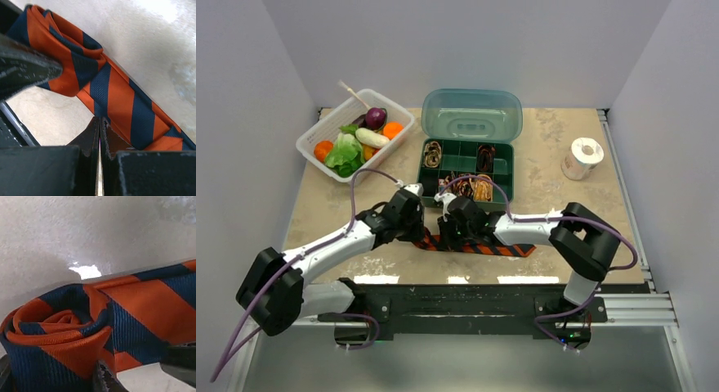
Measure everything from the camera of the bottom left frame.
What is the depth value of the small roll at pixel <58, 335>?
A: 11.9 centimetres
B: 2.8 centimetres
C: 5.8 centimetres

A

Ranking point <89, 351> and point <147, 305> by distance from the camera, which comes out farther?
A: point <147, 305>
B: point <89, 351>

A

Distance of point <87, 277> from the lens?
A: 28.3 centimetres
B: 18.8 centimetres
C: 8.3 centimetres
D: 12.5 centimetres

B

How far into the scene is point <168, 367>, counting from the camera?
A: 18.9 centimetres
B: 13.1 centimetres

A

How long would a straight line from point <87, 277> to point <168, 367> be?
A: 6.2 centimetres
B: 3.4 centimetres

A

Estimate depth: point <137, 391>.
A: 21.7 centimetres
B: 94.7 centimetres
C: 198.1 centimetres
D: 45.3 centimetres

A

